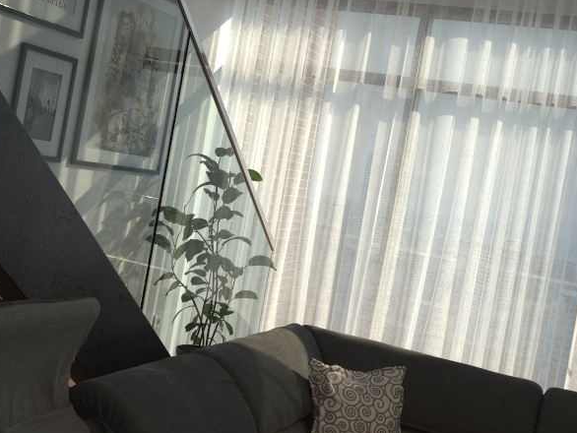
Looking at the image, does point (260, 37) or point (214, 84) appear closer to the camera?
point (214, 84)

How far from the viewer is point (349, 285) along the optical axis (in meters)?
5.19

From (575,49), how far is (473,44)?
53 cm

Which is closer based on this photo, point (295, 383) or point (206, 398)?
point (206, 398)

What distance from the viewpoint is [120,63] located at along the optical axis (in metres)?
2.37

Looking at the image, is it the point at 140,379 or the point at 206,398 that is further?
the point at 206,398

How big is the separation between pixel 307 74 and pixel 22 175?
11.4ft

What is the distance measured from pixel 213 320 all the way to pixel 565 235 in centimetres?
235

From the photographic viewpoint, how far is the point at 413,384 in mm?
3338

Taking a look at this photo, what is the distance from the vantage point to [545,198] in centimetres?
473

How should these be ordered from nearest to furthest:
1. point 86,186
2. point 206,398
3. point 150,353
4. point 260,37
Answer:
point 86,186
point 206,398
point 150,353
point 260,37

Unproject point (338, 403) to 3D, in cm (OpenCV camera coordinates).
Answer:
(17, 65, 312)

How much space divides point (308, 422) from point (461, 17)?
2.78 metres

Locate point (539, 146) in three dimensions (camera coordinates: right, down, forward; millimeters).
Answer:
(1321, -376, 4722)

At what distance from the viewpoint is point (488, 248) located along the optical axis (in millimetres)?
4855

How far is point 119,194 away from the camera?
2.50 metres

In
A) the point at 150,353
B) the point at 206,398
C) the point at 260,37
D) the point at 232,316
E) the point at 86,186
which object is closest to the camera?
the point at 86,186

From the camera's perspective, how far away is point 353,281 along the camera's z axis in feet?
16.6

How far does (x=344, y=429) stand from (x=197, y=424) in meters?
0.84

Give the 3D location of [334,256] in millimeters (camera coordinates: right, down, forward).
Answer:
(269, 235, 5261)

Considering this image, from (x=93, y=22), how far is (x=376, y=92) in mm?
3125

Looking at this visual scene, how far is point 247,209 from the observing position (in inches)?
133

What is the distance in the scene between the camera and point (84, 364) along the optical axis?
2.41 meters
